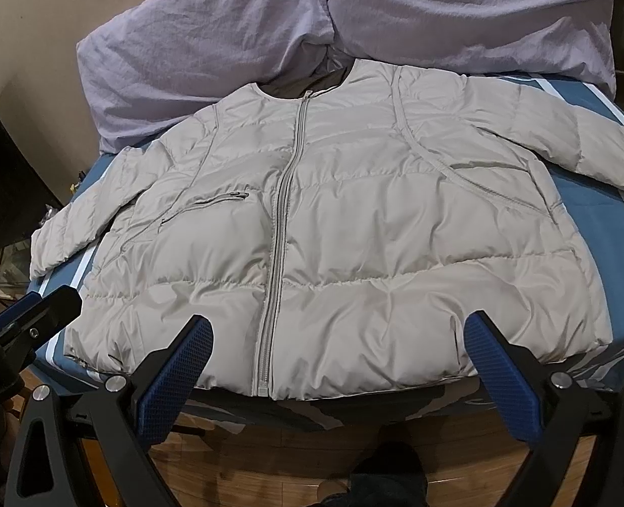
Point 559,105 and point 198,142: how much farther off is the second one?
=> The camera's distance to point 198,142 is greater than its distance to point 559,105 by 6.8 in.
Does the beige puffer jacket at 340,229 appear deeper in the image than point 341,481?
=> no
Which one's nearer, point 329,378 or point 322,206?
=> Looking at point 329,378 and point 322,206, the camera sits closer to point 329,378.
